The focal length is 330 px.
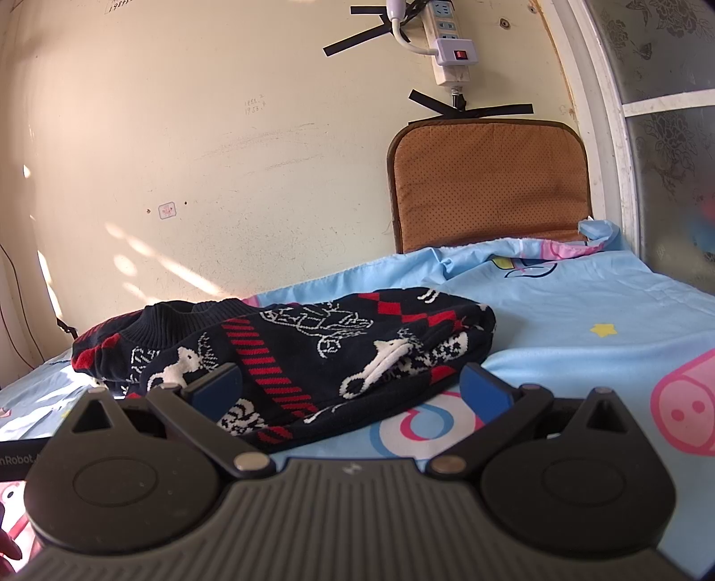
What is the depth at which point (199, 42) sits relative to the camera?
41.2 centimetres

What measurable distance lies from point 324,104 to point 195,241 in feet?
0.968

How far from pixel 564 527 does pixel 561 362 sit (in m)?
0.189

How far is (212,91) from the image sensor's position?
1.434 feet

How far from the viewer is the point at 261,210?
0.488 metres

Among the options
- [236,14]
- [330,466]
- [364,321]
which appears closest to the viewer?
[330,466]

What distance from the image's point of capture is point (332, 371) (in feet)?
0.754

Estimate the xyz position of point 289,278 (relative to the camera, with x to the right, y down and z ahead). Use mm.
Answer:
(-90, -16, 516)

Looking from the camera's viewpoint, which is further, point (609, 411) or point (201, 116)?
point (201, 116)

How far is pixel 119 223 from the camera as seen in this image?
48.7cm

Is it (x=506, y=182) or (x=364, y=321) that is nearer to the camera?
(x=364, y=321)

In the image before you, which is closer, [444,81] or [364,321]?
[364,321]

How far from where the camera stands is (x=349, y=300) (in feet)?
1.013

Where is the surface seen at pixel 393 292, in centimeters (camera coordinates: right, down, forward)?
(4.3, 0.3, 31.4)

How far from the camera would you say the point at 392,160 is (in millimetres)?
452

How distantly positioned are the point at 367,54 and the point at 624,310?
0.489 m

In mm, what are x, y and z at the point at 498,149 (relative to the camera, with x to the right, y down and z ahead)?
(230, -212, 443)

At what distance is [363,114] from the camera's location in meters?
0.452

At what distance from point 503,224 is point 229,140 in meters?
0.443

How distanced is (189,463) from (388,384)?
7.08 inches

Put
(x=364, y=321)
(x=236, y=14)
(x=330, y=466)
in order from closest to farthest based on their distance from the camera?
(x=330, y=466)
(x=364, y=321)
(x=236, y=14)

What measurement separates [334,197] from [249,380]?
0.327 m

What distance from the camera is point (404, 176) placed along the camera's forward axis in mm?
454
